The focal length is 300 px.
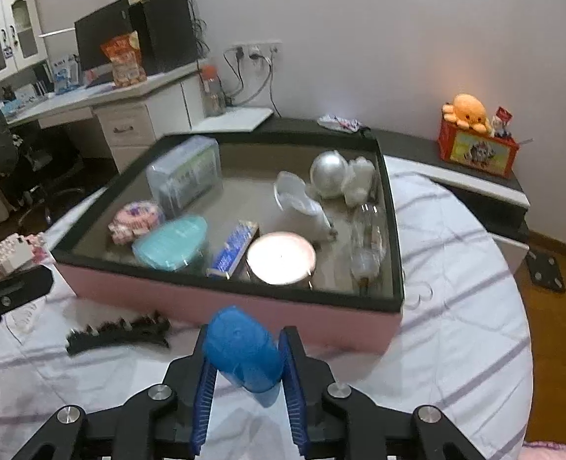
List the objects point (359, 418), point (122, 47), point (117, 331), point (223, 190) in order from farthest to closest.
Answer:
point (122, 47) → point (223, 190) → point (117, 331) → point (359, 418)

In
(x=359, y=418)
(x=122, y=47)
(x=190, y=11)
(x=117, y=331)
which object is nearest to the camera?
(x=359, y=418)

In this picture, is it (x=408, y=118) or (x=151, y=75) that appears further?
(x=408, y=118)

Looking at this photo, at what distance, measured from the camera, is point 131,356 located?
0.194 m

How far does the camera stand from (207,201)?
340 millimetres

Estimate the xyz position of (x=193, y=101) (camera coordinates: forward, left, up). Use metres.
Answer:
(1.290, 0.398, 0.606)

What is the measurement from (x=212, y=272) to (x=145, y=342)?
0.077 meters

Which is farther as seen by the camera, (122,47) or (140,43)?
(140,43)

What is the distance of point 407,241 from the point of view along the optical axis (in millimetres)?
279

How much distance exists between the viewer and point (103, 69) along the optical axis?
1.458 m

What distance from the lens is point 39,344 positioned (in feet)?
0.629

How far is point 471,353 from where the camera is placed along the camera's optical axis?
0.605 ft

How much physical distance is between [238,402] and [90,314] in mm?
157

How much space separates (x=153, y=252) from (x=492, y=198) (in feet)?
3.832

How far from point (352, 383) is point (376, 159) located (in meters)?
0.244

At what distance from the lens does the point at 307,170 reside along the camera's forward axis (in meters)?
0.370

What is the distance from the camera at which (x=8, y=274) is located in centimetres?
11.4

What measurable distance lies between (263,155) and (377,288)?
0.222 m

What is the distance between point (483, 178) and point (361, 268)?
3.553 feet

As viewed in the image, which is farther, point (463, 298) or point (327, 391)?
point (463, 298)

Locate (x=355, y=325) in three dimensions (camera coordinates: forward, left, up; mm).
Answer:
(179, -46, -58)

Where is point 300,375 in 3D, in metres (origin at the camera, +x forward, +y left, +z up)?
(0.080, -0.006, -0.042)

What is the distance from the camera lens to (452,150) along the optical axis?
1049 millimetres
